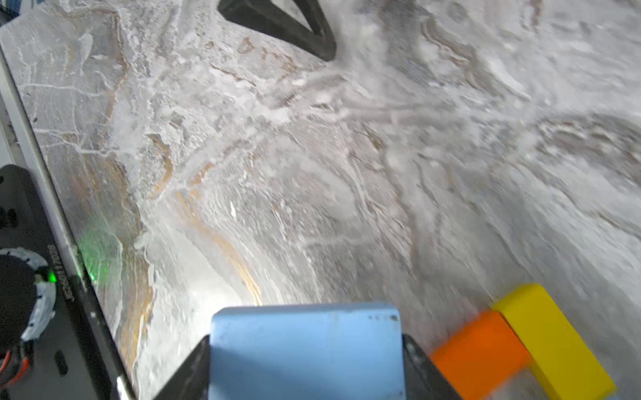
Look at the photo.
### Compared with the spot at (x=453, y=59), is the spot at (x=368, y=347) closer to the camera? Return JSON.
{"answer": true}

### Compared with the spot at (x=7, y=362), is the spot at (x=314, y=316) closer to the camera? Return JSON.
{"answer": true}

### Compared with the spot at (x=87, y=123), is the spot at (x=495, y=251) closer to the camera? Return JSON.
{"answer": true}

